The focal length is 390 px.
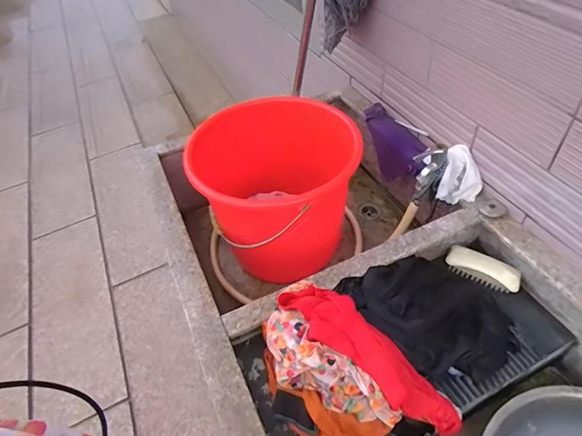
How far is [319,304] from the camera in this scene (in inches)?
22.23

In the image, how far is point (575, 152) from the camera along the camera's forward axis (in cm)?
55.7

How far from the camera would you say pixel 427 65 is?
0.773m

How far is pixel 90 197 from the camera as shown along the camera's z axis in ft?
5.862

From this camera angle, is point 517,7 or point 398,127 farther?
point 398,127

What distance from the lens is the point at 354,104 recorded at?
0.996 meters

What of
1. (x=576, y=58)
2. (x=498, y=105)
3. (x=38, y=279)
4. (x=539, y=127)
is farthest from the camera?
(x=38, y=279)

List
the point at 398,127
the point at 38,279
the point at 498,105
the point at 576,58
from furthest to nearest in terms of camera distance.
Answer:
the point at 38,279
the point at 398,127
the point at 498,105
the point at 576,58

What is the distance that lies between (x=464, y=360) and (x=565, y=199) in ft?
0.959

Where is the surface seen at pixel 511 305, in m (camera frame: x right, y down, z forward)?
(0.398, 0.158, 0.705)

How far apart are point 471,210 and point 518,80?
0.781 feet

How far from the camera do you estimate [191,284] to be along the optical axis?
2.196 ft

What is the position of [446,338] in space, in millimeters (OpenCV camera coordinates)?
(234, 181, 589)

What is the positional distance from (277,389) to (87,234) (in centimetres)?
147.0

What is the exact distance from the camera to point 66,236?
174.4cm

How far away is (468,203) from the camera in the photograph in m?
0.748

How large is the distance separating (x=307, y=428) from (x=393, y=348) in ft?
0.528

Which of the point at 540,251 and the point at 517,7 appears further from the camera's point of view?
the point at 540,251

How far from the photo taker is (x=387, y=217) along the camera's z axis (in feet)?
3.317

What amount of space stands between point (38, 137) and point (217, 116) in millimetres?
1931

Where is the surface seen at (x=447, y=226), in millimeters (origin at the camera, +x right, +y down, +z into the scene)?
(284, 15, 707)

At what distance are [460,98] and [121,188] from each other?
1582 millimetres
